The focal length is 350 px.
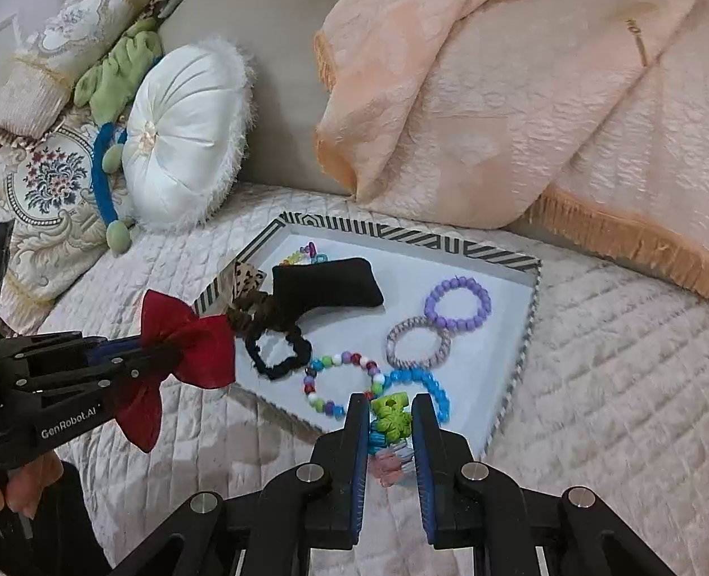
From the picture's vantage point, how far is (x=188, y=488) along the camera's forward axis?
0.785ft

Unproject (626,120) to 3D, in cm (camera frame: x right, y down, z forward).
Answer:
(24.4, -16.4, 21.9)

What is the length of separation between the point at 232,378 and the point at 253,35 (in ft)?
1.860

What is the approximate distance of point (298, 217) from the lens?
1.448ft

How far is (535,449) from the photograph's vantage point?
8.33 inches

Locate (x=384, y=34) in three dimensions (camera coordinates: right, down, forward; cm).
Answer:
(2.7, -30.0, 32.7)

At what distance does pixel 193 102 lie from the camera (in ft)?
1.523

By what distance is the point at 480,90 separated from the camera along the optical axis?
310 mm

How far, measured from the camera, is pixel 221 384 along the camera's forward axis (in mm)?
201

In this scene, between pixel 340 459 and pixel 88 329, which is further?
pixel 88 329

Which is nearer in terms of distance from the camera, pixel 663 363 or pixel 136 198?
pixel 663 363

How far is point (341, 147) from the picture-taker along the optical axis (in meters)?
0.441

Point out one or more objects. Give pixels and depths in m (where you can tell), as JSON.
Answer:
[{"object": "multicoloured bead strand", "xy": [344, 382]}, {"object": "chunky plastic bead bracelet", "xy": [391, 422]}, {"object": "black scrunchie", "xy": [279, 349], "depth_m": 0.332}]

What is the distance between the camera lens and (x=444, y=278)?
1.150 ft

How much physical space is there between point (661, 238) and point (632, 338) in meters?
0.115

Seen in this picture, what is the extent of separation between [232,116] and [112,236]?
354 mm

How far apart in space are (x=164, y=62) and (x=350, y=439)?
0.717 meters

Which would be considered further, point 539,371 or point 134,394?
point 539,371
